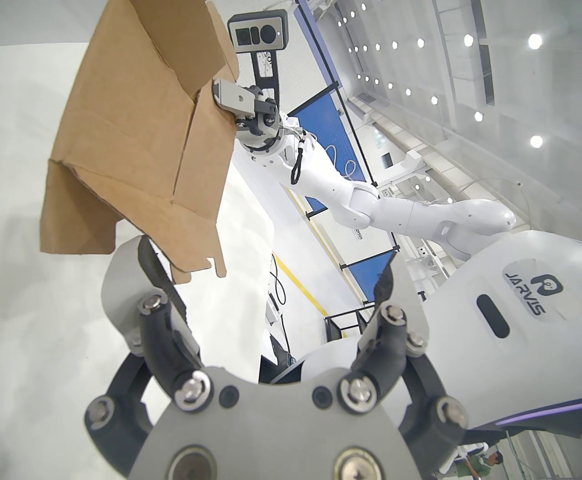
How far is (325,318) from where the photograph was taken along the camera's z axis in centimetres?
253.9

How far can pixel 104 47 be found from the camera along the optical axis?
0.083 m

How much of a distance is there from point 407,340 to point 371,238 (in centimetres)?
424.8

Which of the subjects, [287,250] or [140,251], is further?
[287,250]

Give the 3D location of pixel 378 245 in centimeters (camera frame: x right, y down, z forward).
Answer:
(186.8, 2.6, 404.0)

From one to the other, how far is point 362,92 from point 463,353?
7047mm

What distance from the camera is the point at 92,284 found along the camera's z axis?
229mm

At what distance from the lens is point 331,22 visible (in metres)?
4.682

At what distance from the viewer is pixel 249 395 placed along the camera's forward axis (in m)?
0.057

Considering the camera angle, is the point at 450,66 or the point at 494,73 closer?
the point at 494,73

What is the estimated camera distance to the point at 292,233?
2790 millimetres

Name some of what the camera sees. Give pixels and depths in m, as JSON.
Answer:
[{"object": "carton", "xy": [135, 135], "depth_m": 0.113}]

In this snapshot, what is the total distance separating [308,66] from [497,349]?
2.976 metres

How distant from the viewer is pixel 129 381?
0.068m

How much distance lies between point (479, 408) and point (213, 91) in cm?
52.4

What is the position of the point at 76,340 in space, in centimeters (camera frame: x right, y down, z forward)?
(-19.5, 9.4, 19.7)

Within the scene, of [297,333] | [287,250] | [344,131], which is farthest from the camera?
[344,131]

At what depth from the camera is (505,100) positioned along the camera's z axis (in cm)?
298.8
